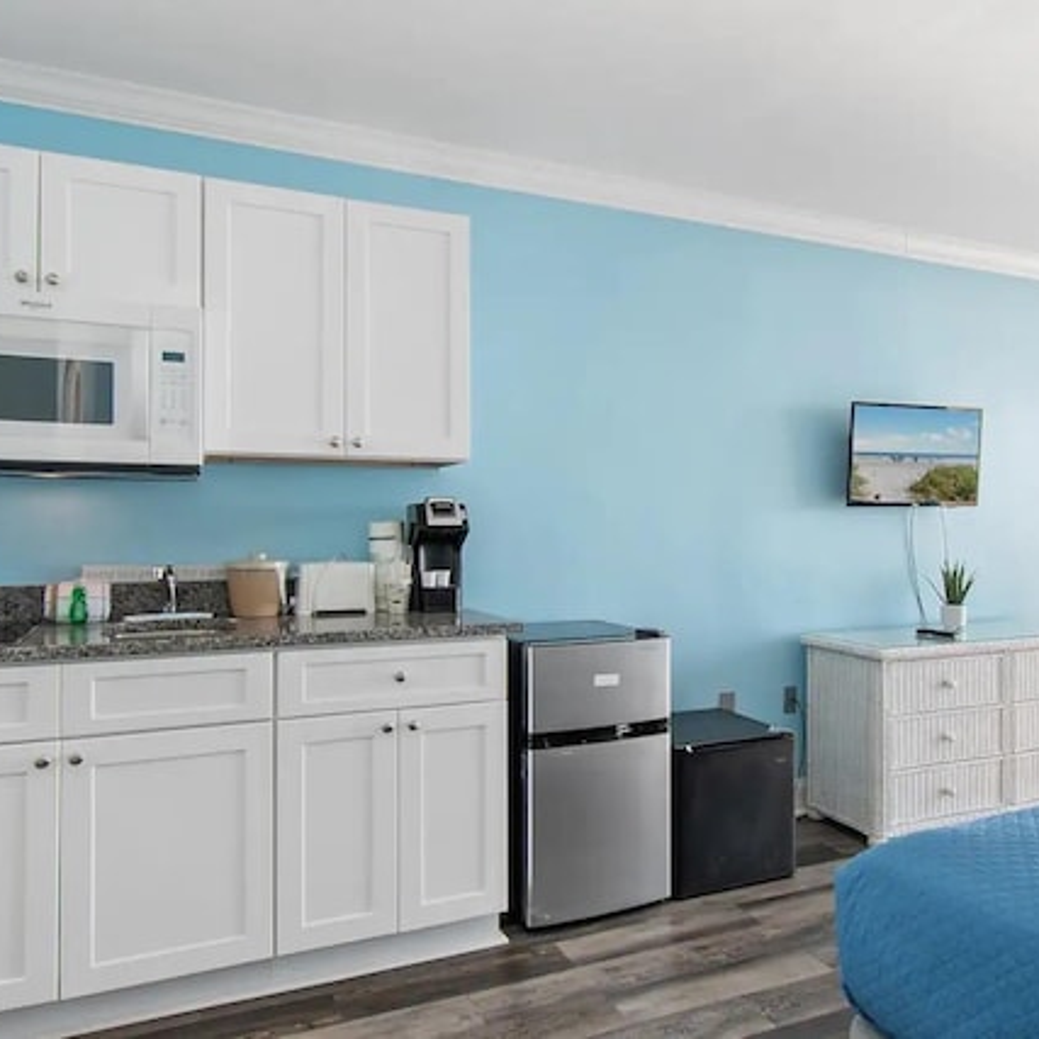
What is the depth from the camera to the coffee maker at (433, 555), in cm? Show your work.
Opposite edges: (437, 497), (435, 612)
True span across the line of sight ≈ 38.9 cm
Span in pixels = sqrt((437 - 435)^2 + (612 - 497)^2) = 115 px
Focal length ≈ 850 px
Depth = focal length * true span / span in pixels = 850 * 38.9 / 115 = 287.5 cm
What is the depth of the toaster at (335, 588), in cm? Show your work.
Opposite edges: (295, 588), (375, 588)
True span across the line of sight ≈ 26.1 cm
Span in pixels = 375 - 295 = 80 px
Depth = focal length * true span / span in pixels = 850 * 26.1 / 80 = 277.3 cm
